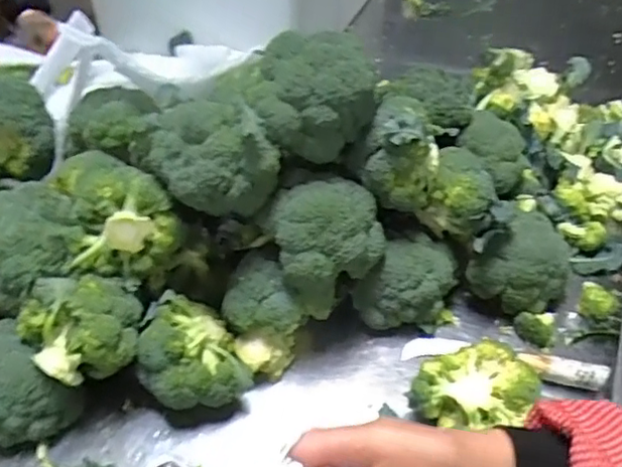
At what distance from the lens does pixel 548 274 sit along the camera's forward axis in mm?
674

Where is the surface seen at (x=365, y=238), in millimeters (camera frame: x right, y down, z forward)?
(54, 4, 613)

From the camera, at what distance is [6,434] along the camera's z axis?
59.9 centimetres

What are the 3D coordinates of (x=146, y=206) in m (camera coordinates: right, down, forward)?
(-0.166, -0.027, 0.617)

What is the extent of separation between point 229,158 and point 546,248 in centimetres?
36.6

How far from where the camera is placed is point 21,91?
2.233ft

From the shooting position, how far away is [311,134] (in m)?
0.588

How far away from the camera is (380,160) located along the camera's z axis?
621mm

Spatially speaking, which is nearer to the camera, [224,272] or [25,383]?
[25,383]

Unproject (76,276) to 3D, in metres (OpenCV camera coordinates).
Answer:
(-0.230, 0.042, 0.600)

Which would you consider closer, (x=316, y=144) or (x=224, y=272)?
(x=316, y=144)

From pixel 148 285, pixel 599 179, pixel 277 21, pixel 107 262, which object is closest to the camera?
pixel 107 262

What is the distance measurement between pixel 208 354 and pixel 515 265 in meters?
0.342

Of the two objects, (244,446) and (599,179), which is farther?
(599,179)

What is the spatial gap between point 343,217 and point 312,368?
0.191 m

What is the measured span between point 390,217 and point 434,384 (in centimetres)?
19.3

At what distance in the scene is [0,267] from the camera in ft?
1.973

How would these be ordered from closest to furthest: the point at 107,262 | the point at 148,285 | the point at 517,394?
the point at 517,394 → the point at 107,262 → the point at 148,285

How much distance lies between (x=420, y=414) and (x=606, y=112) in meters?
0.566

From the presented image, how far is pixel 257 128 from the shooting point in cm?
56.1

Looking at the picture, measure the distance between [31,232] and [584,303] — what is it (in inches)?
23.52

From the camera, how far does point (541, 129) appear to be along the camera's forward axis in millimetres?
836

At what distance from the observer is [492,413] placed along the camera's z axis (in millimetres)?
577
